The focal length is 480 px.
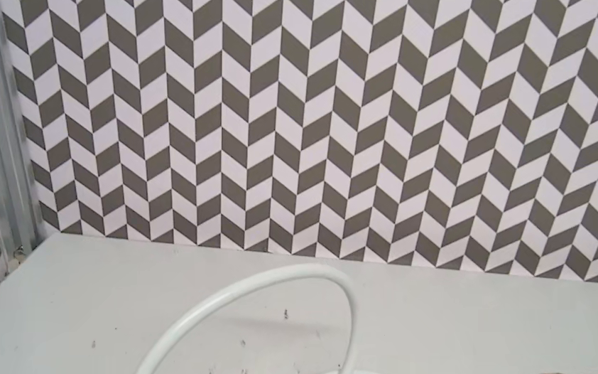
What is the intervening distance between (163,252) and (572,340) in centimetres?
36.8

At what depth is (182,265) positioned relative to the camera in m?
0.449

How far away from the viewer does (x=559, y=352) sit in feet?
1.229

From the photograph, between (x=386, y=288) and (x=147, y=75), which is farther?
(x=147, y=75)

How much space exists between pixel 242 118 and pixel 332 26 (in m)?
0.108

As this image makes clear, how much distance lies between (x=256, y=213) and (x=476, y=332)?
0.236 m

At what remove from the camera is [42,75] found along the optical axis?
47.3cm

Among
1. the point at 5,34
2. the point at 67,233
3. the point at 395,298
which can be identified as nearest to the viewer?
the point at 395,298

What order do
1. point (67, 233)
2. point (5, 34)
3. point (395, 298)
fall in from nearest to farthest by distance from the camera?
point (395, 298)
point (5, 34)
point (67, 233)

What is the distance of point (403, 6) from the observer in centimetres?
45.1

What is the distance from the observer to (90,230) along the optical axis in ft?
1.693

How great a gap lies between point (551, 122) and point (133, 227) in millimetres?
419

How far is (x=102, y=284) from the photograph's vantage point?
1.330ft

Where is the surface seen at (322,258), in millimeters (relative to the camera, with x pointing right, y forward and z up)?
(24, 477, -70)

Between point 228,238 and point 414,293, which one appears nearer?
point 414,293

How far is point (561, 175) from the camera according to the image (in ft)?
1.592

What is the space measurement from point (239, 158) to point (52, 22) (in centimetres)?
20.6

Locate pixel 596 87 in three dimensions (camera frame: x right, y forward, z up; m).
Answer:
(0.254, 0.464, 0.074)

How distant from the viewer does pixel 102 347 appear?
12.76 inches

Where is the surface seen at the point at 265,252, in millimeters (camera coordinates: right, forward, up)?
(-32, 485, -66)

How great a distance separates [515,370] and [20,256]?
475 millimetres

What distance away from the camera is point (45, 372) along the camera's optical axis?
29.7 cm

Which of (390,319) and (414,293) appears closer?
(390,319)
